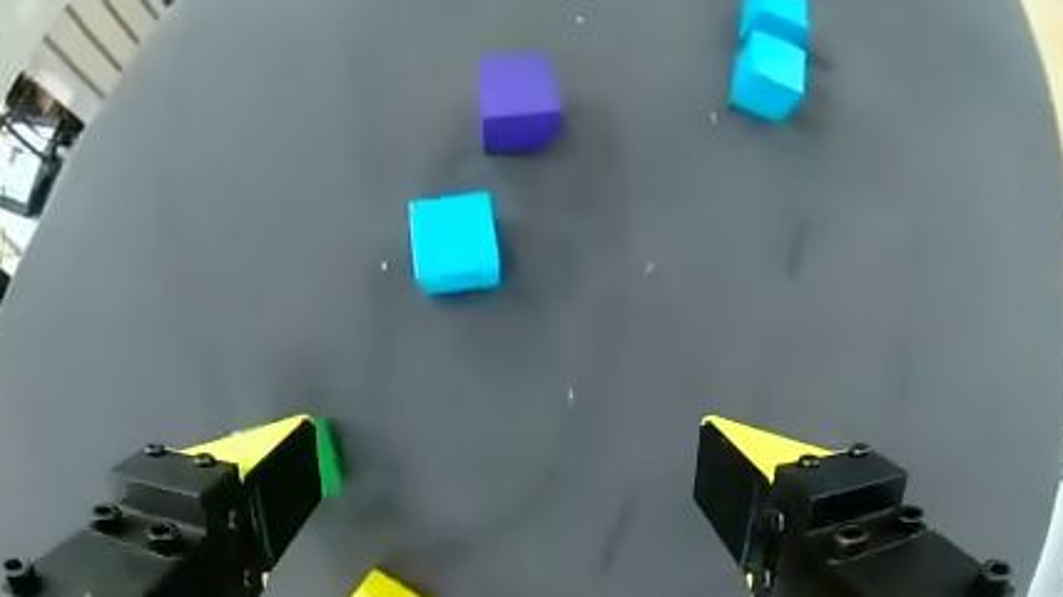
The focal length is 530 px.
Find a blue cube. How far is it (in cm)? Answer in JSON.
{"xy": [454, 242], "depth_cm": 18.6}
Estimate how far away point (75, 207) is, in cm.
21.0
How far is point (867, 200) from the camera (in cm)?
23.9
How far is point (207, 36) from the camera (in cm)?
24.5
